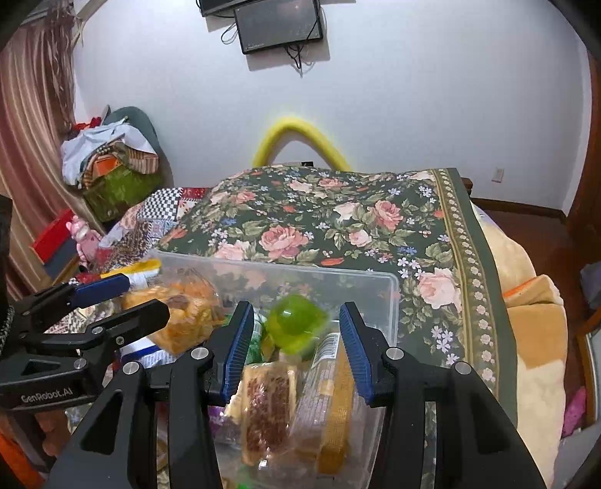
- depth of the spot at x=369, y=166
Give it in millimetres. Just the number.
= 1249
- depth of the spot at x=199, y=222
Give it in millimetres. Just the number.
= 384
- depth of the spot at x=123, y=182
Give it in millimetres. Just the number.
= 1123
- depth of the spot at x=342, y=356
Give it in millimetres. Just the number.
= 145
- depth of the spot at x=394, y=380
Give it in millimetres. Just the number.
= 65
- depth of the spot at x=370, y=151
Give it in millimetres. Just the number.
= 1189
